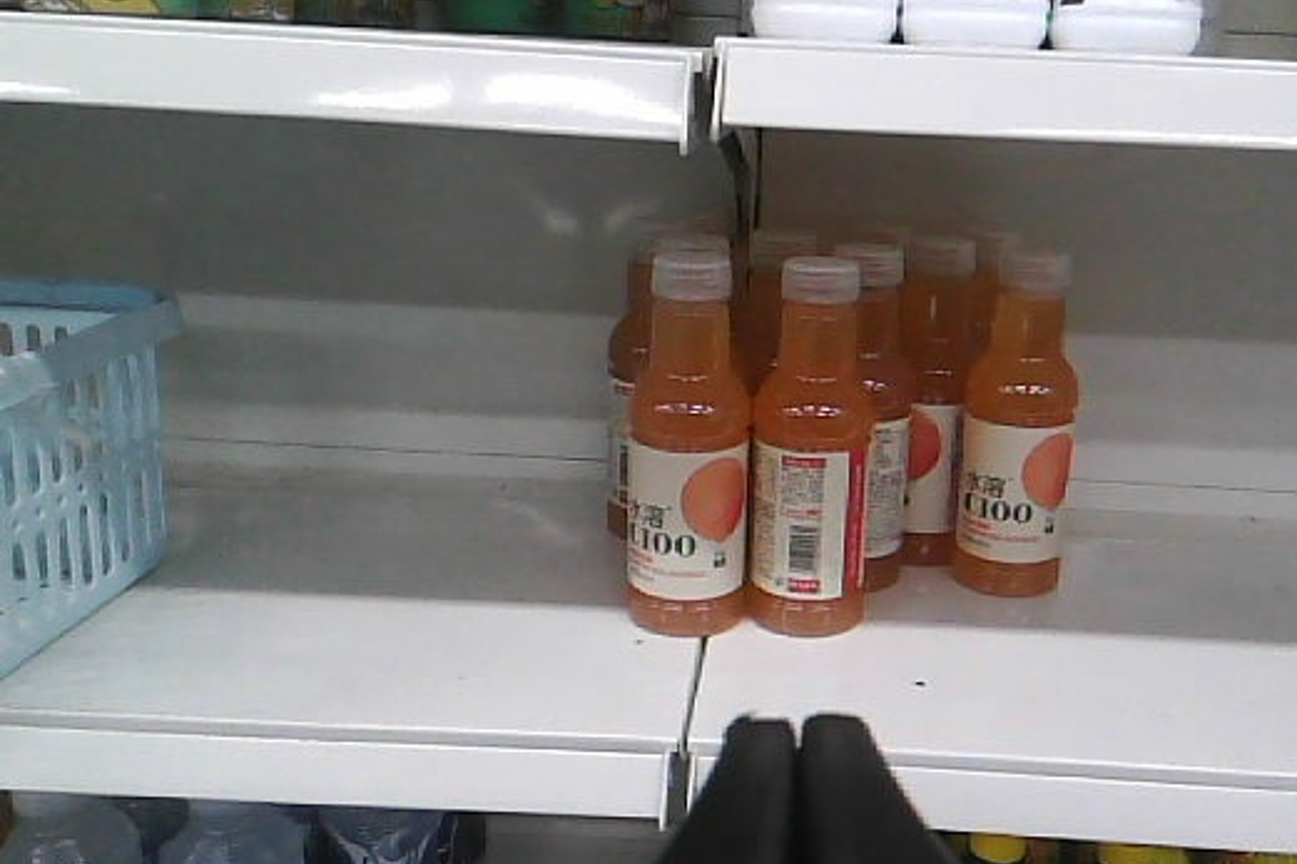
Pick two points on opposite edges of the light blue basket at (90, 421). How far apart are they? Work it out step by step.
Real size: about 18.1 cm
Endpoints: (90, 285), (90, 611)
Size in the image = 611 - 285 = 326 px
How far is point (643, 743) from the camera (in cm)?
55.6
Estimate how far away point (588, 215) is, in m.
0.81
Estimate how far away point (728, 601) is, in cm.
65.6
